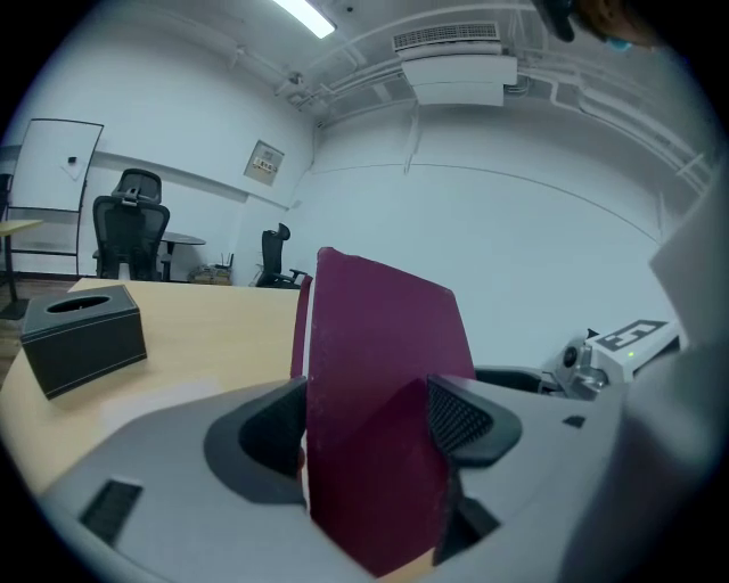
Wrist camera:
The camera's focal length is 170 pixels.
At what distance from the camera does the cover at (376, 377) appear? around 82 mm
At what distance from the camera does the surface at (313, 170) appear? around 2271 mm
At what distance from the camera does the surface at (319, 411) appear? around 63 mm
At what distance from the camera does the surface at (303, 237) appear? around 2275 mm
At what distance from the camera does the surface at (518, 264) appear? around 984 mm
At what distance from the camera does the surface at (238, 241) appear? around 2069 mm
